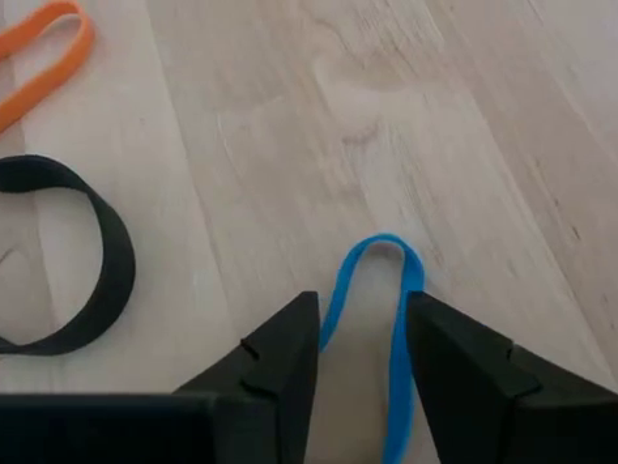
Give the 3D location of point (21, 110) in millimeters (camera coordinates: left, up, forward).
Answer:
(91, 38, 135)

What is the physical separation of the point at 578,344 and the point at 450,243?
0.044 metres

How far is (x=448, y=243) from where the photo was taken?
0.400ft

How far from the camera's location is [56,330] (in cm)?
11.5

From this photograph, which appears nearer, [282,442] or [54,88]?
[282,442]

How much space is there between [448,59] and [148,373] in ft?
0.440

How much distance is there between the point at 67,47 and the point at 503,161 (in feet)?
0.484

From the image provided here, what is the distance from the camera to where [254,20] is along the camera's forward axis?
0.146 m

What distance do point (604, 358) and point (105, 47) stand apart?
0.590 feet

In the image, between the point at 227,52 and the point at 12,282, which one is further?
the point at 227,52

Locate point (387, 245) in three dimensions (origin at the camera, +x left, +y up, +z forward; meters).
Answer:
(-0.023, -0.004, 0.122)

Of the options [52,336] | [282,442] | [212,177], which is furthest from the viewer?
[212,177]

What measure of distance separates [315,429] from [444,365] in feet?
0.146

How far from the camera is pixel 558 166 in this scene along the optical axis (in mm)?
129

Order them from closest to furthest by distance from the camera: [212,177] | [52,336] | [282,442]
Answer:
[282,442]
[52,336]
[212,177]

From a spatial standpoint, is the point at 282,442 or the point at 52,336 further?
the point at 52,336

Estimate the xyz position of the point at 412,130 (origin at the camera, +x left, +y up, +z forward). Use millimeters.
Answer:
(-33, 32, 133)

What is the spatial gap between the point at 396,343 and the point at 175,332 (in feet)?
0.196

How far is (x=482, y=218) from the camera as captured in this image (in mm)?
124

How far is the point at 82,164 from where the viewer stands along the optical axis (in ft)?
0.425

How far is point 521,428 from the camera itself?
0.180ft

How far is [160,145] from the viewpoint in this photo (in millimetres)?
132

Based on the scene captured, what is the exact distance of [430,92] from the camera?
13.7 cm
